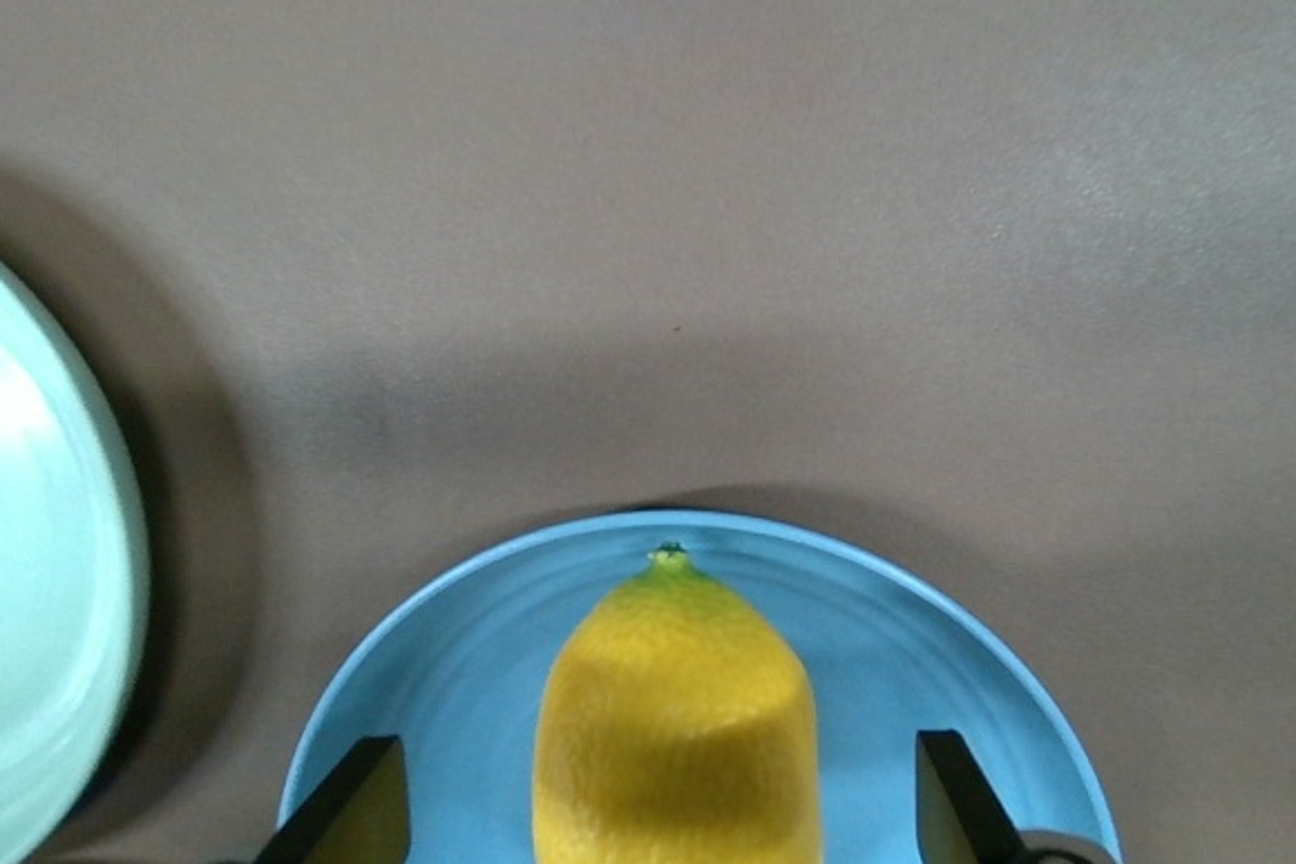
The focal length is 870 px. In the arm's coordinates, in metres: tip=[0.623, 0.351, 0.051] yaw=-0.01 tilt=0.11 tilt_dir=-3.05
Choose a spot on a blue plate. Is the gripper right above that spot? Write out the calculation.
Blue plate: pixel (450, 673)
Spot straight below the gripper: (663, 744)
Offset right in the image ≈ -0.055 m
Offset up in the image ≈ -0.001 m
Image right, in the arm's axes = (cos(yaw), sin(yaw)) = (cos(-0.01), sin(-0.01)) = (1.000, -0.010)
Image up, in the arm's axes = (-sin(yaw), cos(yaw)) = (0.010, 1.000)
Move = offset right × image right + offset up × image up = -0.055 × (1.000, -0.010) + (-0.001) × (0.010, 1.000) = (-0.055, 0.000) m
Target = tip + move = (0.623, 0.351) + (-0.055, 0.000) = (0.568, 0.351) m
Length of the move = √((-0.055)² + 0.000²) = 0.055 m
Lined up (within 0.02 m)? 0.055 ≥ 0.02, so no
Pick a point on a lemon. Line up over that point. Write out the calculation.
Lemon: pixel (678, 838)
Spot straight below the gripper: (663, 744)
Offset right in the image ≈ 0.005 m
Offset up in the image ≈ -0.010 m
Image right, in the arm's axes = (cos(yaw), sin(yaw)) = (cos(-0.01), sin(-0.01)) = (1.000, -0.010)
Image up, in the arm's axes = (-sin(yaw), cos(yaw)) = (0.010, 1.000)
Move = offset right × image right + offset up × image up = 0.005 × (1.000, -0.010) + (-0.010) × (0.010, 1.000) = (0.005, -0.010) m
Target = tip + move = (0.623, 0.351) + (0.005, -0.010) = (0.628, 0.341) m
Length of the move = √(0.005² + (-0.010)²) = 0.011 m
Lined up before the move (within 0.02 m)? 0.011 < 0.02, so yes
